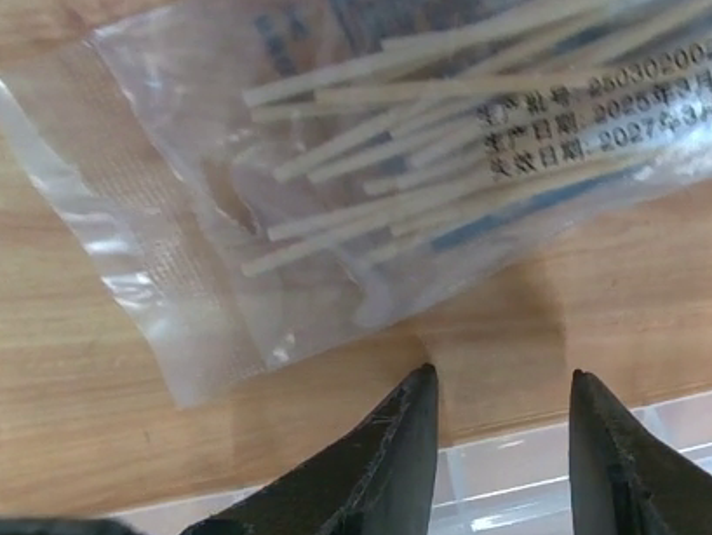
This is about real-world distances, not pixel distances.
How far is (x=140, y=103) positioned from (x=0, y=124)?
20 mm

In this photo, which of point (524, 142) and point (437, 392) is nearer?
point (524, 142)

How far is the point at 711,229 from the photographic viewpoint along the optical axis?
0.441 feet

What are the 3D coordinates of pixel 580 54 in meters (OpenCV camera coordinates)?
(0.031, -0.030, 0.102)

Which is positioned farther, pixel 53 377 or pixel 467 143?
pixel 53 377

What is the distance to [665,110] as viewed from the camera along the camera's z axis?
0.335 feet

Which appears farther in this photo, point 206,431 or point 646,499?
point 206,431

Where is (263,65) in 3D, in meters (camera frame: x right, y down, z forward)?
(-0.012, -0.029, 0.114)

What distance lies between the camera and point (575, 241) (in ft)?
0.44

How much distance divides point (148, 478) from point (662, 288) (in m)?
0.11

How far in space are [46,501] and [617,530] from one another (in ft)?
0.40

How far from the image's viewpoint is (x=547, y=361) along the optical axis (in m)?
0.15

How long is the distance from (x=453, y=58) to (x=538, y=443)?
92mm

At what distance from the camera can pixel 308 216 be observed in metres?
0.13

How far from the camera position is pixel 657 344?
0.15 m

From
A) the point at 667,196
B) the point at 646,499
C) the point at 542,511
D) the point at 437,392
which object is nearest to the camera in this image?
the point at 646,499

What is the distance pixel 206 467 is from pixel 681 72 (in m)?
0.12

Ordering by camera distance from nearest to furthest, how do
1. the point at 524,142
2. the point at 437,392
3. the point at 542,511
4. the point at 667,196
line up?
the point at 524,142
the point at 667,196
the point at 437,392
the point at 542,511

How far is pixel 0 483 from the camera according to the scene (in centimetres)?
15.7

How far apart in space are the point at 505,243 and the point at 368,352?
3.4 centimetres

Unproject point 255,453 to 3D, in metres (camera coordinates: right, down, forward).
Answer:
(-0.020, 0.038, 0.158)

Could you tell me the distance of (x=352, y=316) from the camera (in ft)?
0.46

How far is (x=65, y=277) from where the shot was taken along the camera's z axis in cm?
13.3
